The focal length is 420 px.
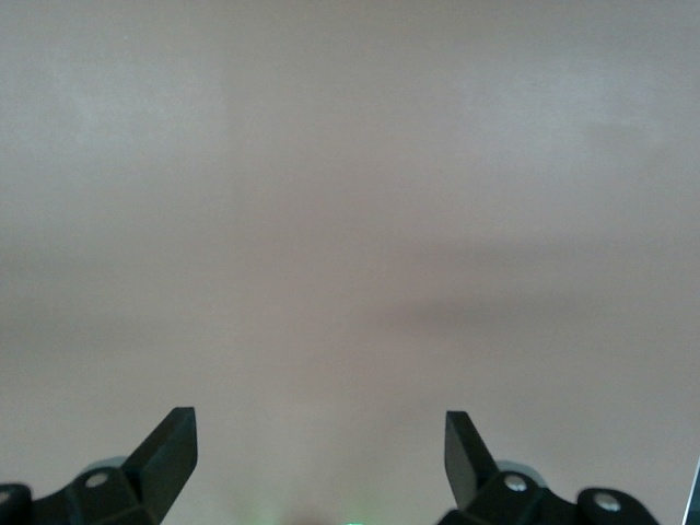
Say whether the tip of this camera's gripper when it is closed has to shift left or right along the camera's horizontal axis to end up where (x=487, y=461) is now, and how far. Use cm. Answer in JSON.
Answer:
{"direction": "right", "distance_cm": 4.7}

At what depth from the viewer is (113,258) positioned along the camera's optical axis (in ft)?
1.793

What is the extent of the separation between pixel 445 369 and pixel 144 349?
42.9cm

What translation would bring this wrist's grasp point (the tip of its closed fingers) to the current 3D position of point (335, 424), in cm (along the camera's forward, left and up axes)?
(47.1, 1.6, -18.2)

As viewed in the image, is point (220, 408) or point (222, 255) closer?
point (222, 255)

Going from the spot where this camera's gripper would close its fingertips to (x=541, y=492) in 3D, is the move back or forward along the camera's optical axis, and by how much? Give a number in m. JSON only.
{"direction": "back", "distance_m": 0.065}

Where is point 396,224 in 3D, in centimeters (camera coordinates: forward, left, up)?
(56.9, -5.9, 5.3)

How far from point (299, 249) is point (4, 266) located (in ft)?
1.232

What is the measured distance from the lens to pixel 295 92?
1.698ft

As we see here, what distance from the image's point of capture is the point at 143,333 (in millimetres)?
574

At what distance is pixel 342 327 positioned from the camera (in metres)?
0.598

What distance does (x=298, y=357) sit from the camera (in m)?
0.603

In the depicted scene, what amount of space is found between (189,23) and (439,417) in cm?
62.8

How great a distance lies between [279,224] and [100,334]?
0.287 metres

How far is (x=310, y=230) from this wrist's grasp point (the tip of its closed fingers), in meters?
0.413

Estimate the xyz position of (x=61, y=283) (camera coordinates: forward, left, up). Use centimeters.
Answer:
(54.8, 38.0, -2.6)

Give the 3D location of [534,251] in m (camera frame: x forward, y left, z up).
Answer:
(0.595, -0.256, 0.019)

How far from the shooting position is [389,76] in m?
0.522

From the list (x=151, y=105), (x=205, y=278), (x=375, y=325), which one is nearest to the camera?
(x=151, y=105)

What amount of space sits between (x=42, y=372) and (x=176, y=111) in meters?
0.402

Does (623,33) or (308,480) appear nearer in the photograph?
(623,33)

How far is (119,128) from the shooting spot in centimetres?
51.0

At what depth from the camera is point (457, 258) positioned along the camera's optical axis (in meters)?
0.588

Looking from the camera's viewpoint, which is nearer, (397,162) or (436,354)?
(397,162)

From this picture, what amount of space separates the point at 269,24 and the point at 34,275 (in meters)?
0.435

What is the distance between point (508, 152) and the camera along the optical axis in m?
0.557

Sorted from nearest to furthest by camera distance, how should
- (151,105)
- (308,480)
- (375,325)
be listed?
(151,105), (375,325), (308,480)
